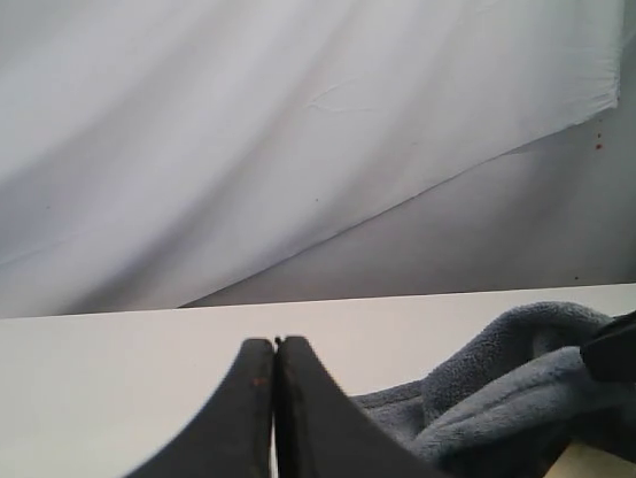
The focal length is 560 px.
Euclidean distance to the towel located at (493,416) from fingertips (mm):
154
